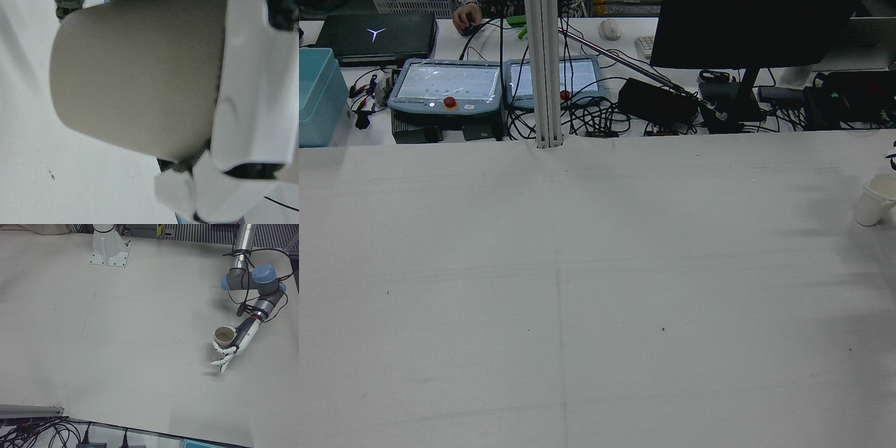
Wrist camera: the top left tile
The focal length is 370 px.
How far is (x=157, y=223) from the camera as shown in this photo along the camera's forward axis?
0.635 metres

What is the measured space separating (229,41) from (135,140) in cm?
5.1

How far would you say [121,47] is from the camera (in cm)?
11.5

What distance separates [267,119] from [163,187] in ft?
0.176

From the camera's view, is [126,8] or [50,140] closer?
[126,8]

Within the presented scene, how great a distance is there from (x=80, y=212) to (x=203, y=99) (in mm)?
286

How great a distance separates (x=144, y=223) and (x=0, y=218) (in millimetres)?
345

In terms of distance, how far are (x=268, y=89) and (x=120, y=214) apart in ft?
1.357

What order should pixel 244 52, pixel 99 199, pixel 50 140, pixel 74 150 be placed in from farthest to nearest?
pixel 99 199
pixel 74 150
pixel 50 140
pixel 244 52

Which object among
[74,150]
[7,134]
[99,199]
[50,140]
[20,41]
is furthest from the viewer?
[99,199]

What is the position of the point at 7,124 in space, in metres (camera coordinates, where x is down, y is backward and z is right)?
(0.009, -0.265, -0.102)

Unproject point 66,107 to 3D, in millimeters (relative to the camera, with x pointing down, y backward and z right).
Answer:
(-2, -130, -29)

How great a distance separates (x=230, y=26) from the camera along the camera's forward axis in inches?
3.28

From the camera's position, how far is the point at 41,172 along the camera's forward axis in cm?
30.1

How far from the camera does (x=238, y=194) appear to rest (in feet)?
0.313

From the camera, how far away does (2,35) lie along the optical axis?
0.899ft

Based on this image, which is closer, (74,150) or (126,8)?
(126,8)

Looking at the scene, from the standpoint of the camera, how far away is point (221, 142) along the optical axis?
8.9 cm

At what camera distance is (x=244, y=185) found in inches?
3.62

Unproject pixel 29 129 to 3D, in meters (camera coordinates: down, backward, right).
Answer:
(0.014, -0.293, -0.095)

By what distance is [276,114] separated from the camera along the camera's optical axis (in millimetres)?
81

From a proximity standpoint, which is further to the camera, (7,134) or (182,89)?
(7,134)

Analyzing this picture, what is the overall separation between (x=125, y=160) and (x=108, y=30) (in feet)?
1.347
